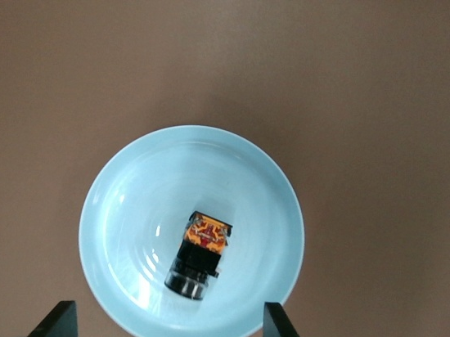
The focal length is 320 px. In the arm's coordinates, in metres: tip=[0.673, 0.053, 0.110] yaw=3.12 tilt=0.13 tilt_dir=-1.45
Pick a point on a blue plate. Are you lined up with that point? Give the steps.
Blue plate: at (177, 171)
Spot straight below the gripper: (180, 282)
Error right in the picture ≈ -0.002 m
Error up in the picture ≈ 0.091 m
Picture right, in the arm's axes = (cos(yaw), sin(yaw)) = (cos(3.12), sin(3.12)) = (-1.000, 0.022)
Picture up, in the arm's axes = (-sin(yaw), cos(yaw)) = (-0.022, -1.000)
Move = error right * picture right + error up * picture up = -0.002 * (-1.000, 0.022) + 0.091 * (-0.022, -1.000) = (0.000, -0.091) m
Target = tip + move = (0.673, 0.053) + (0.000, -0.091) = (0.673, -0.038) m
Length of the move = sqrt(0.000^2 + (-0.091)^2) = 0.091 m
Lined up (within 0.02 m)? 0.091 >= 0.02, so no
